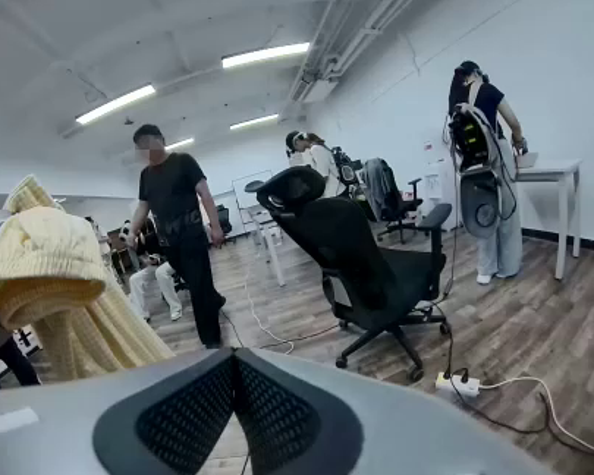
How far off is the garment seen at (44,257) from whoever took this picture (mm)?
Looks like 88 mm.
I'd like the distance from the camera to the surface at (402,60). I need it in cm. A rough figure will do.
The surface at (402,60) sits about 265 cm away.
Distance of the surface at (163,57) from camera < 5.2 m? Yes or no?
yes
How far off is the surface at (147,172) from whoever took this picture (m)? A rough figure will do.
Depth: 1.39 m.
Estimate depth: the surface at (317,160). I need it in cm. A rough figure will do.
Maybe 214 cm.
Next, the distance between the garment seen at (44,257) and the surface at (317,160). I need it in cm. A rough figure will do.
About 222 cm, straight-line.
